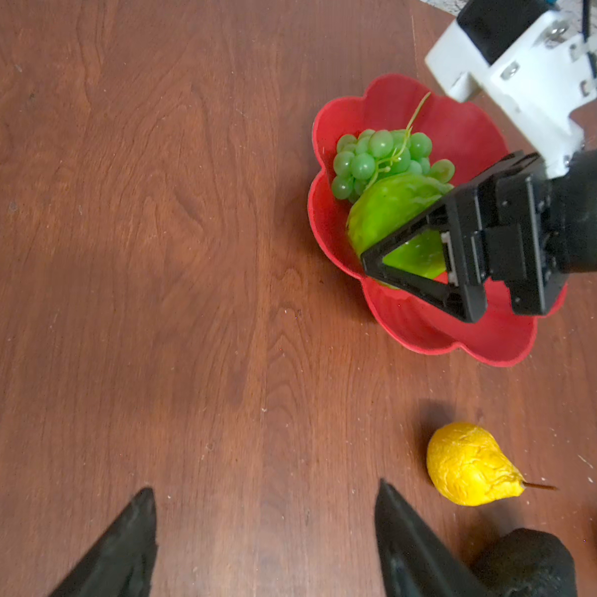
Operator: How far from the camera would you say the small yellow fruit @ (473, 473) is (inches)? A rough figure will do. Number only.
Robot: 9
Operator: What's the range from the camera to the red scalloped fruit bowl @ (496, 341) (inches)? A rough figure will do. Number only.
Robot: 11
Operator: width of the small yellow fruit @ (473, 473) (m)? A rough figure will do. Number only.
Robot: 0.05
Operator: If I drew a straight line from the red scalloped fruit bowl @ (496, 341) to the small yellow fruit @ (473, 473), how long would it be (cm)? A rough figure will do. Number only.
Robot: 10
